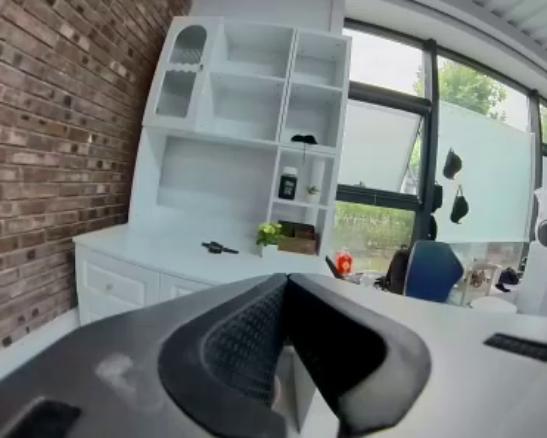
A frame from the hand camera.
(1) Of the surface at [252, 344] and the surface at [432, 261], which has the smaller depth?
Solution: surface at [252, 344]
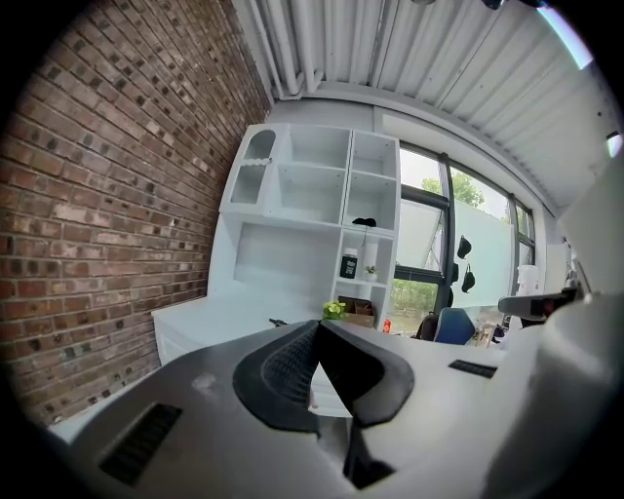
(2) Of the surface at [326, 381] and the surface at [347, 194], which has the smaller depth?
Solution: surface at [326, 381]
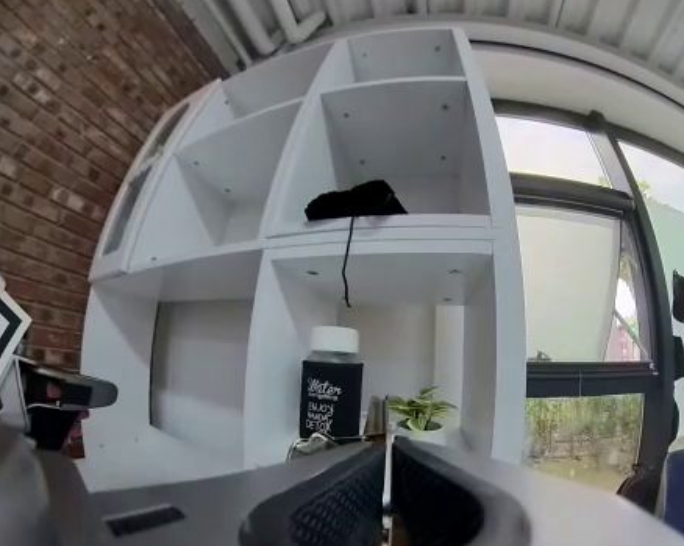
(3) Of the surface at [417, 237] and the surface at [469, 198], which has the smaller depth?
Solution: surface at [417, 237]
